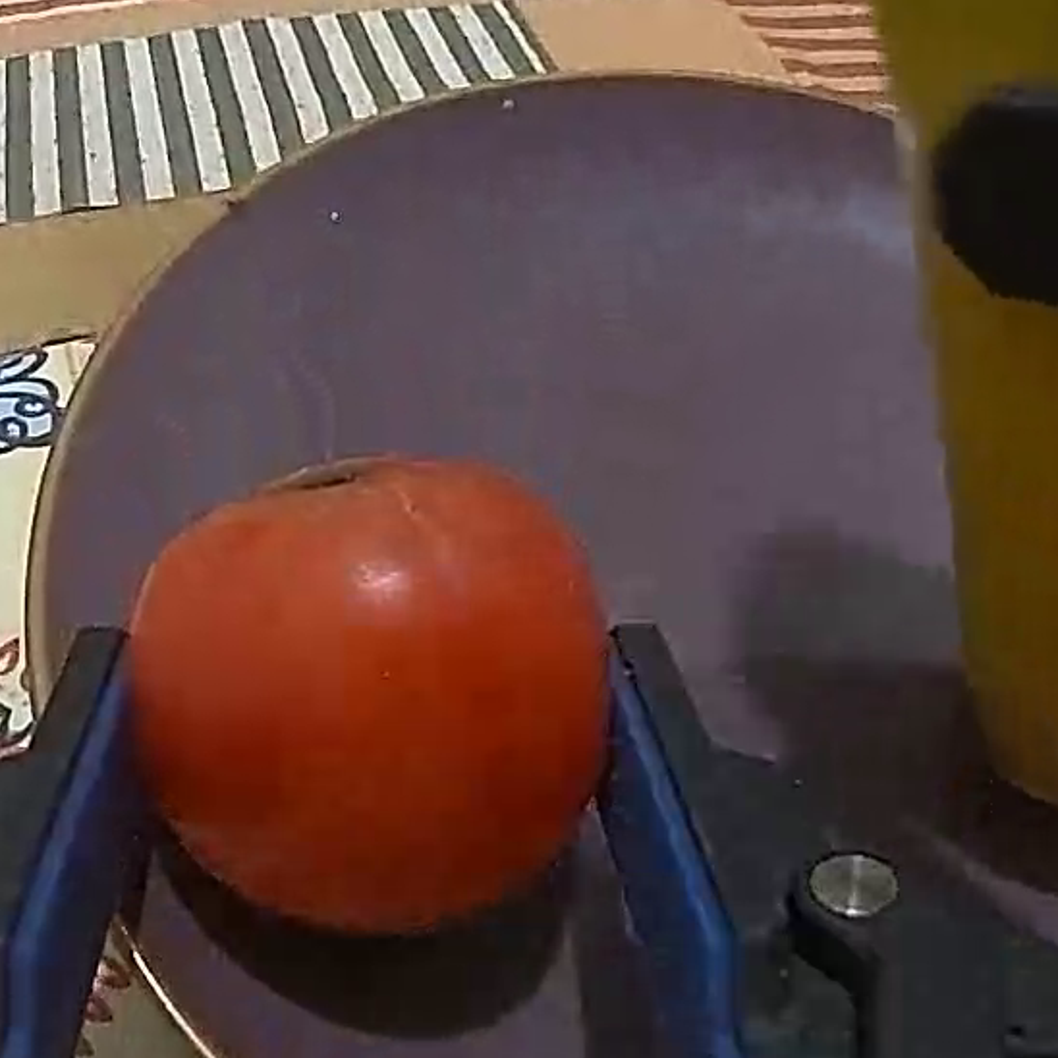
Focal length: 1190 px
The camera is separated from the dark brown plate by 0.187m.
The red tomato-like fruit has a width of 0.042m.
